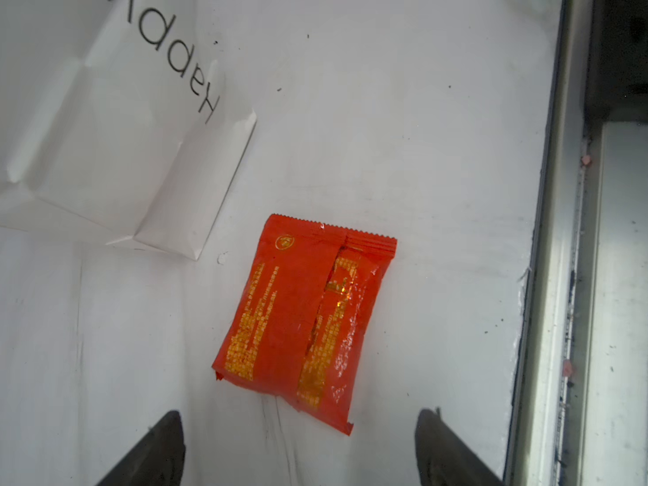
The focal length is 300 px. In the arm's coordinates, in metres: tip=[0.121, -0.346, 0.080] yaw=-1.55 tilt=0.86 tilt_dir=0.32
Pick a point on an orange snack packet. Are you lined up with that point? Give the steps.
Orange snack packet: pixel (291, 346)
Going straight down, the gripper lands at: (335, 412)
Gap right in the image ~ -0.020 m
Gap up in the image ~ 0.029 m
Image right, in the arm's axes = (cos(yaw), sin(yaw)) = (cos(-1.55), sin(-1.55)) = (0.021, -1.000)
Image up, in the arm's axes = (-sin(yaw), cos(yaw)) = (1.000, 0.021)
Move = gap right * image right + gap up * image up = -0.020 * (0.021, -1.000) + 0.029 * (1.000, 0.021) = (0.029, 0.021) m
New position = tip + move = (0.121, -0.346) + (0.029, 0.021) = (0.150, -0.325) m
Length of the move = sqrt(0.029**2 + 0.021**2) = 0.036 m
Lined up (within 0.02 m)? 0.036 >= 0.02, so no
